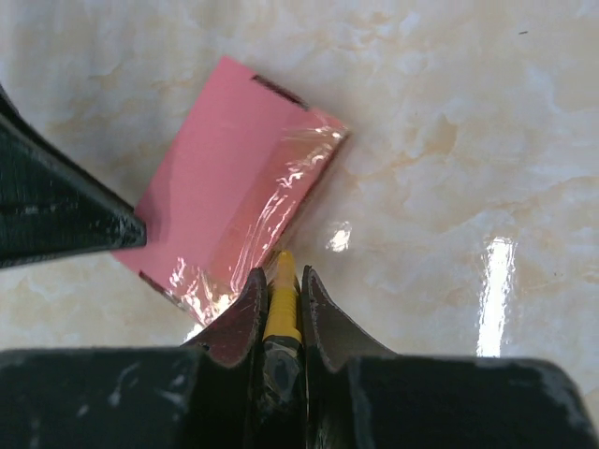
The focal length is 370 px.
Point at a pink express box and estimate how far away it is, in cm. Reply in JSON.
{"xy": [250, 152], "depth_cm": 18.9}
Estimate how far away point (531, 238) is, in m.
0.183
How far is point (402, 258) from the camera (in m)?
0.197
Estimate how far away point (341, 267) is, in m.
0.205
